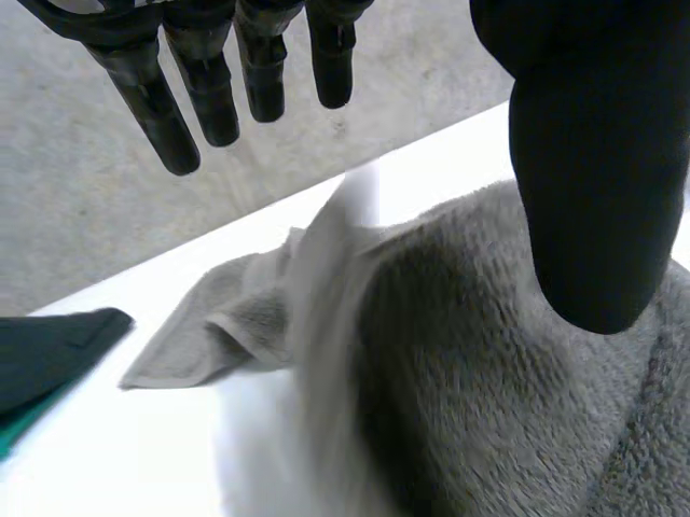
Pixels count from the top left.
Query: Quick one: depth of point [396, 56]? Round it. Answer in a sentence.
Result: Seen from the camera, point [396, 56] lies at a depth of 75 cm.
Query: Which is nearer to us in this shot, point [33, 438] or point [45, 91]? Answer in a sentence.
Result: Between point [33, 438] and point [45, 91], the lens is nearest to point [33, 438].
Query: Distance of point [31, 363] from the lens? Round it. Answer in a sentence.
Result: Relative to the camera, point [31, 363] sits at a depth of 33 cm.
Query: point [383, 163] vs point [63, 187], which is further away
Answer in a sentence.
Result: Given point [383, 163] and point [63, 187], the farther one from the lens is point [383, 163].
